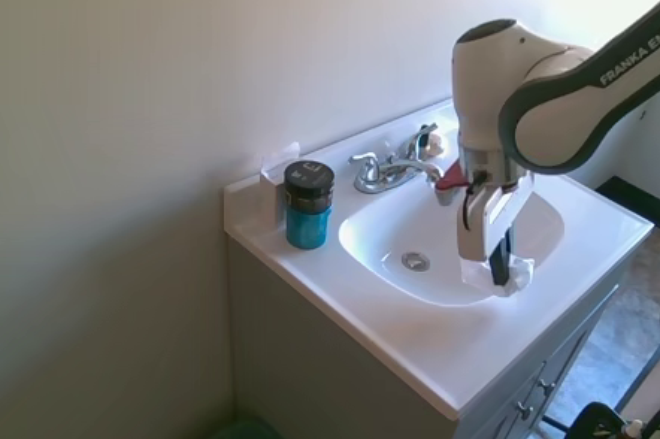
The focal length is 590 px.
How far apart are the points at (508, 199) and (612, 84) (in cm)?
24.0
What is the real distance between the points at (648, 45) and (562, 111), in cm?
8.6
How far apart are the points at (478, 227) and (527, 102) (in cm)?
16.9
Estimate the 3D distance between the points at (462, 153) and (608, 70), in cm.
21.7
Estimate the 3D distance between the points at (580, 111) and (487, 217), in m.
0.18
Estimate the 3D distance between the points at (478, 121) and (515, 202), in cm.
14.9
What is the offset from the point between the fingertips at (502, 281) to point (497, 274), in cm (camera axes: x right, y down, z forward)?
-1.0, -1.1, -1.7
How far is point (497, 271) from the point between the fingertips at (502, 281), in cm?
2.8
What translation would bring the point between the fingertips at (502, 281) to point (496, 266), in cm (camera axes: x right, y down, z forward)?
-1.4, -2.1, -2.7
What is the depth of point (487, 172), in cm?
70.2
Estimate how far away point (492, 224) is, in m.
0.71
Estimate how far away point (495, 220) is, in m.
0.72
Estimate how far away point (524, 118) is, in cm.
56.4
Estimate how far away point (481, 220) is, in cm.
68.4
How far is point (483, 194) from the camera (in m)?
0.70
